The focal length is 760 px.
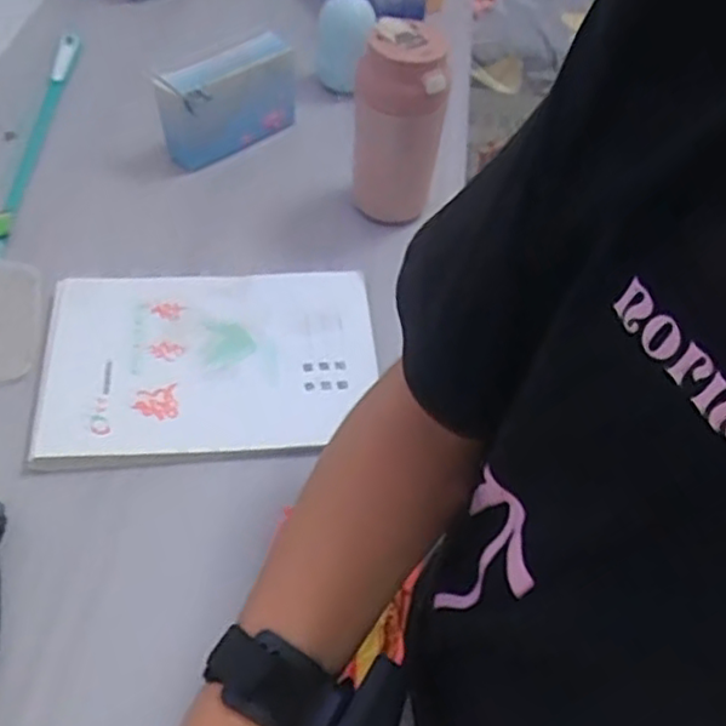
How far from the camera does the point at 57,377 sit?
0.593 m

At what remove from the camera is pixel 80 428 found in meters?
0.564

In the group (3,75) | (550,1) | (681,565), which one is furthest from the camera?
(550,1)

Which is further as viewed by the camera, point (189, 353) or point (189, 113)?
point (189, 113)

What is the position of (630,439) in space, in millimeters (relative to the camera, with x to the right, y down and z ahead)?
(146, 41, 415)

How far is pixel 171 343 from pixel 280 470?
0.147 m

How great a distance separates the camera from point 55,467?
551 millimetres

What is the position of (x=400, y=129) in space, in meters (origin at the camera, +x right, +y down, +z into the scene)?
(0.032, -0.199, 0.648)

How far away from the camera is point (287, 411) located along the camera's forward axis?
1.932ft

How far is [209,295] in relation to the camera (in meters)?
0.658

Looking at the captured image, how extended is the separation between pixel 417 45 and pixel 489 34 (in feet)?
3.516

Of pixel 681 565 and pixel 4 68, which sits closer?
pixel 681 565

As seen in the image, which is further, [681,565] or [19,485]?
[19,485]

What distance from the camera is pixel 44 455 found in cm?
55.1

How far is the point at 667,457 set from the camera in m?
0.413

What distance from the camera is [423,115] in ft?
2.136

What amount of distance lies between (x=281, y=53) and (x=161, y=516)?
476 millimetres

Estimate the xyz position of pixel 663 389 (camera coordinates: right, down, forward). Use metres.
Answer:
(0.161, 0.014, 0.408)

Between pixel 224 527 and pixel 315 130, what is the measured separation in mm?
469

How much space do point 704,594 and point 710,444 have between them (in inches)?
3.15

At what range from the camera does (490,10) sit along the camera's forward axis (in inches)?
63.92

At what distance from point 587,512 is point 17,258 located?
52.6 centimetres

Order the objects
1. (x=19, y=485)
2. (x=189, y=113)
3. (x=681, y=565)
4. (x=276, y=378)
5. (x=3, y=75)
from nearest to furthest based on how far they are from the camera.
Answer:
(x=681, y=565) → (x=19, y=485) → (x=276, y=378) → (x=189, y=113) → (x=3, y=75)
